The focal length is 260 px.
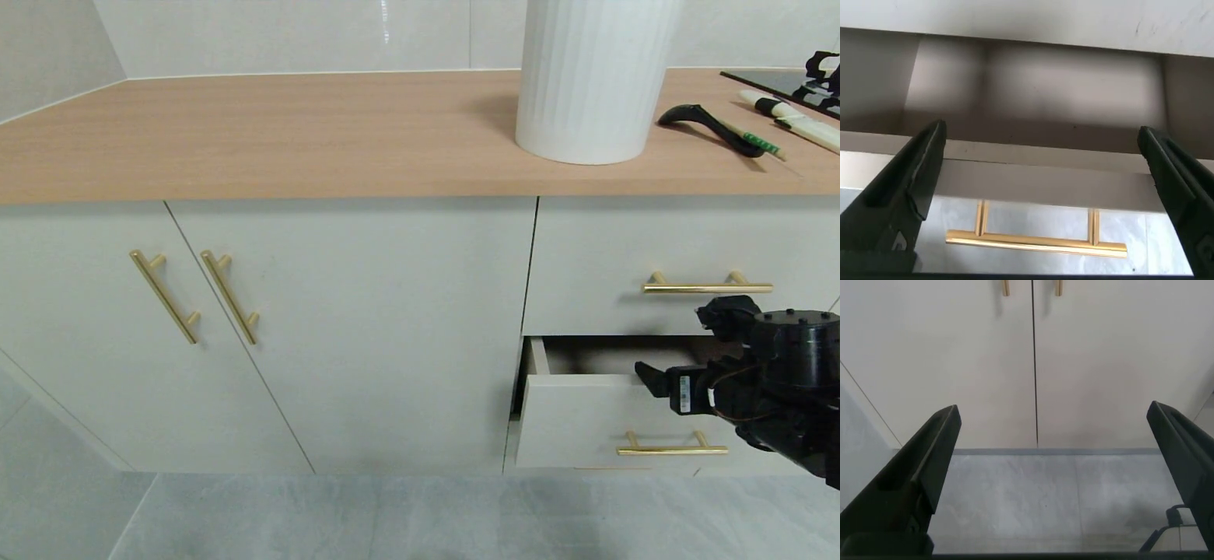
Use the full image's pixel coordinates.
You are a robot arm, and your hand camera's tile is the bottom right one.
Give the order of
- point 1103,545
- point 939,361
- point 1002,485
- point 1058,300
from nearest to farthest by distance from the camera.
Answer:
point 1058,300 → point 939,361 → point 1103,545 → point 1002,485

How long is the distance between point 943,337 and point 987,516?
475mm

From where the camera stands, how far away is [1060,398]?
570mm

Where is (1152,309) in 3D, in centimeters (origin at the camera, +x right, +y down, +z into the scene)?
(20.8, -18.4, 41.2)

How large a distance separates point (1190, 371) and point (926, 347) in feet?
1.72

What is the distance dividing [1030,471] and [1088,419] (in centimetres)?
26.3

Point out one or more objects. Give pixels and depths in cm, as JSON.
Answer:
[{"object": "cabinet doors", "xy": [1037, 350], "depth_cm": 47.5}]

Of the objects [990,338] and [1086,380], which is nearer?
[990,338]

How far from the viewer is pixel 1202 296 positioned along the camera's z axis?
1.298ft

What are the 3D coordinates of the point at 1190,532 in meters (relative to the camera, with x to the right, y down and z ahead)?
(0.293, 0.201, 0.436)

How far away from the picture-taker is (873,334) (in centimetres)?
45.4

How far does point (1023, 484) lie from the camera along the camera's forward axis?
752mm

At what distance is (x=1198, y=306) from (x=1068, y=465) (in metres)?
0.53

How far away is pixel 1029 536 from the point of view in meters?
0.66

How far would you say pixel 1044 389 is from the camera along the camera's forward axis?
54.9cm

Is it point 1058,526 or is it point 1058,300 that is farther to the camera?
point 1058,526

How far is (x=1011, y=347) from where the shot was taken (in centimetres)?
47.0

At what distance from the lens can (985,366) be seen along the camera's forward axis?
502 millimetres
